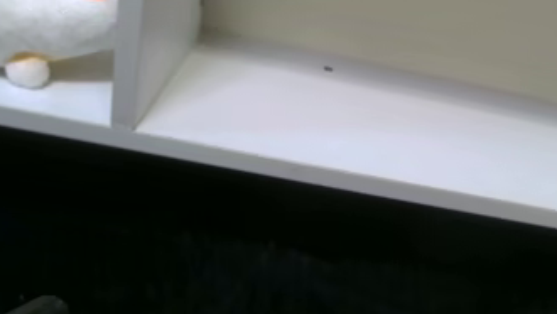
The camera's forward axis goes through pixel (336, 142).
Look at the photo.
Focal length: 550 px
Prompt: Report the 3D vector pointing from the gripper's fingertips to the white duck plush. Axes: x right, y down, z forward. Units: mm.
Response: [-162, -100, 174]

